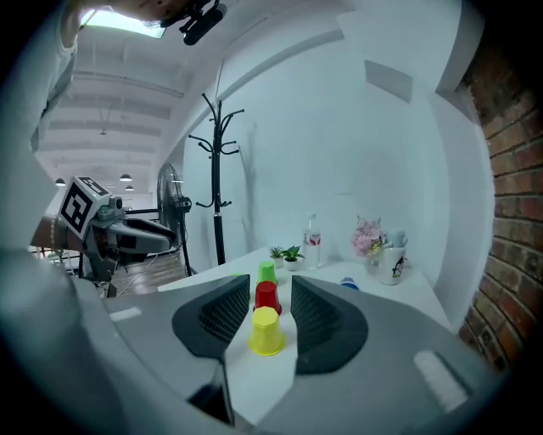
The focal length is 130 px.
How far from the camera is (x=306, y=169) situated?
0.613m

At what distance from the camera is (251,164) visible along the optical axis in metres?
0.833

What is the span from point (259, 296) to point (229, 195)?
0.857 meters

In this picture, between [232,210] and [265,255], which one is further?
[232,210]

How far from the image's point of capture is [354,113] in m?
0.441

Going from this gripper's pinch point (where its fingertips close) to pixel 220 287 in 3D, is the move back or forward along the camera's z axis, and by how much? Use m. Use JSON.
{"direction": "back", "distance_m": 0.033}

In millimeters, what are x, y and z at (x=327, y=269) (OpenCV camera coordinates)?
(228, 227, 465)

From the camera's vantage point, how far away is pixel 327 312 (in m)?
0.062

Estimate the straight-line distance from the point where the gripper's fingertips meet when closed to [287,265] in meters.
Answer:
0.410

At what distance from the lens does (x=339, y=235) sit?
1.755 ft

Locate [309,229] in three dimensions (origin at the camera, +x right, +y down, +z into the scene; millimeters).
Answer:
(145, 63, 472)

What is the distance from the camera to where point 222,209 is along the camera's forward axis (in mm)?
1068

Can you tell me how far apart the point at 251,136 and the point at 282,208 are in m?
0.564

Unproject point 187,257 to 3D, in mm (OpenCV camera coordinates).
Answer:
(-818, 438, 1089)

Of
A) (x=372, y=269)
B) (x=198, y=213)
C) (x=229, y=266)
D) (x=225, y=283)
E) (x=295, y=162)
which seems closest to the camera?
(x=225, y=283)

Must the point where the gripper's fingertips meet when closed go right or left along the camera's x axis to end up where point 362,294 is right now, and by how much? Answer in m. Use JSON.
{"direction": "right", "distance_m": 0.067}

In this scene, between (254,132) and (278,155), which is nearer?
(278,155)

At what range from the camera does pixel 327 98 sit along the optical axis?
50.1 cm

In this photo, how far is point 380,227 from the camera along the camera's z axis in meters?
0.319

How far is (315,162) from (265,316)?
62.3 cm

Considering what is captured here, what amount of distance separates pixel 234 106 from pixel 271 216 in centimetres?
103.5

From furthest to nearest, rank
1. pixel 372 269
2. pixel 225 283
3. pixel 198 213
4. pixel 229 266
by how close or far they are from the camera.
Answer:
pixel 198 213, pixel 229 266, pixel 372 269, pixel 225 283

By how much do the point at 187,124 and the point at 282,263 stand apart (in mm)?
2320

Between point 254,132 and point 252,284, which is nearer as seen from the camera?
point 252,284

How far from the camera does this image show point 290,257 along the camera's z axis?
0.492 m

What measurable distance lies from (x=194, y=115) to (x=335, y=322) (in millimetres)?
2228

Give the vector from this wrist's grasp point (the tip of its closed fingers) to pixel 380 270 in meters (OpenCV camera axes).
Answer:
(0.371, 0.138, 0.221)
